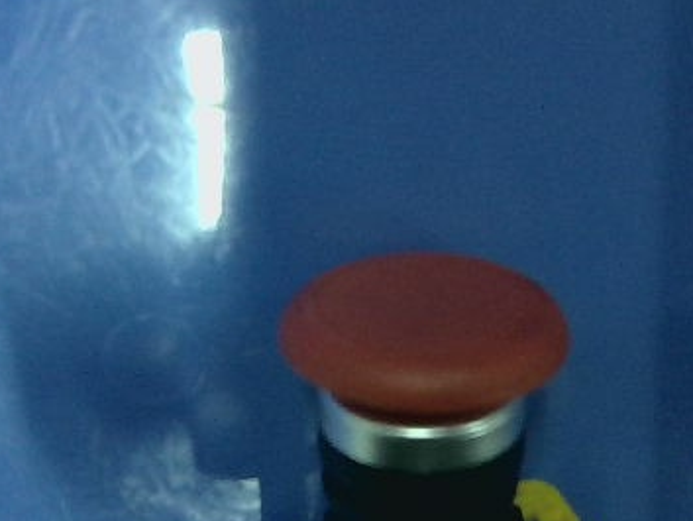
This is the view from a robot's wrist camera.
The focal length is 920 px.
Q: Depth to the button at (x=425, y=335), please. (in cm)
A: 13.2 cm
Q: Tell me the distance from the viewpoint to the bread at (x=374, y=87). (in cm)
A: not visible
